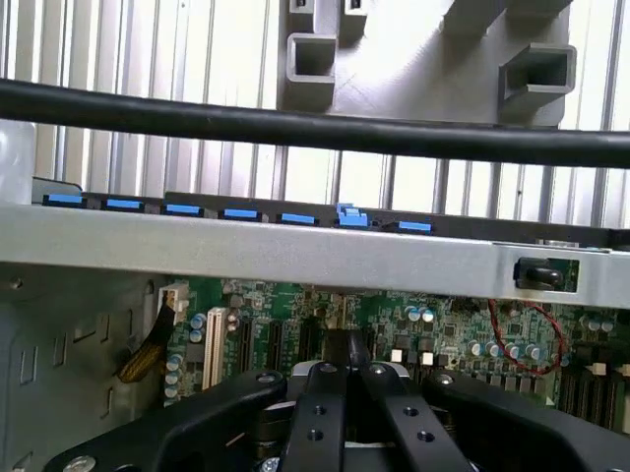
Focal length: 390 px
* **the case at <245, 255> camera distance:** 0.112 m.
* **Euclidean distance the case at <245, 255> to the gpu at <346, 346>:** 0.052 m.
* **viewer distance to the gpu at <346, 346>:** 0.137 m.
